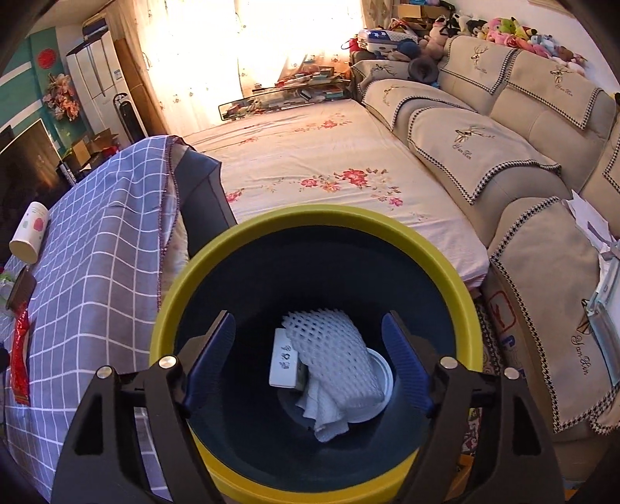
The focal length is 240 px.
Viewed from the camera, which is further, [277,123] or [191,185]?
[277,123]

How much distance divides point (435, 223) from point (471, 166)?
0.26 m

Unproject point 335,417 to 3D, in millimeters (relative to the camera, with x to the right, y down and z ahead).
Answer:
(27, 167, 200)

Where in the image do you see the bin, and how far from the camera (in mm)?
(317, 220), 206 mm

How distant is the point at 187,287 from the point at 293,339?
0.13m

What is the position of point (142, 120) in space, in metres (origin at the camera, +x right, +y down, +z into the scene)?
(-1.708, -1.373, 1.726)

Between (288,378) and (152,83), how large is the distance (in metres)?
2.97

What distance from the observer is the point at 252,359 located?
25.4cm

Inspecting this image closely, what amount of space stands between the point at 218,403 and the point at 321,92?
7.803 ft

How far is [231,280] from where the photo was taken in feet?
0.69

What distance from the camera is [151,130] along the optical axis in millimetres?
1874

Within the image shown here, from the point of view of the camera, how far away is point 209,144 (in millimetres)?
1653

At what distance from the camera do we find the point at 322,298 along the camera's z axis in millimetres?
263

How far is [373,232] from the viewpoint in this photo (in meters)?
0.19

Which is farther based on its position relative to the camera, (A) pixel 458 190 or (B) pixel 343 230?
(A) pixel 458 190

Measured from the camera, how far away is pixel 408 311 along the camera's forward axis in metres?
0.19

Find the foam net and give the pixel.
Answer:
[333, 356]

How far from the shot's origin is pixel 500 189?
1.809 ft

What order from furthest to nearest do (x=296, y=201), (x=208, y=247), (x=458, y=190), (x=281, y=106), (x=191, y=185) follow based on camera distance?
(x=281, y=106)
(x=296, y=201)
(x=458, y=190)
(x=191, y=185)
(x=208, y=247)
